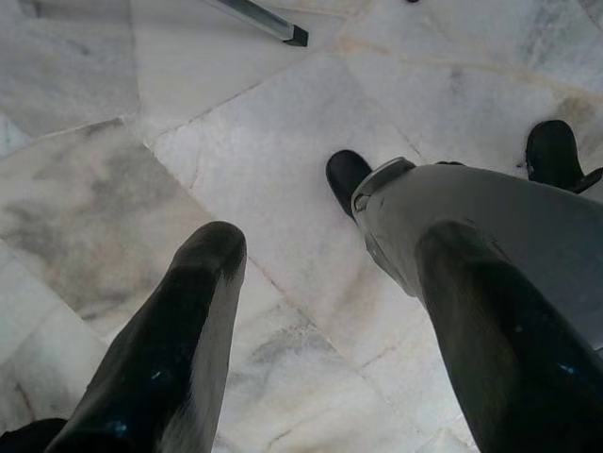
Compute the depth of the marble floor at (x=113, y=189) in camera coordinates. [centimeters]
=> 59.8
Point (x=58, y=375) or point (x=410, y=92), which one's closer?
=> point (x=410, y=92)
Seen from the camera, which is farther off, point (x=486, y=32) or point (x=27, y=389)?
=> point (x=27, y=389)
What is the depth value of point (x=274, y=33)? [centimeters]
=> 52.2
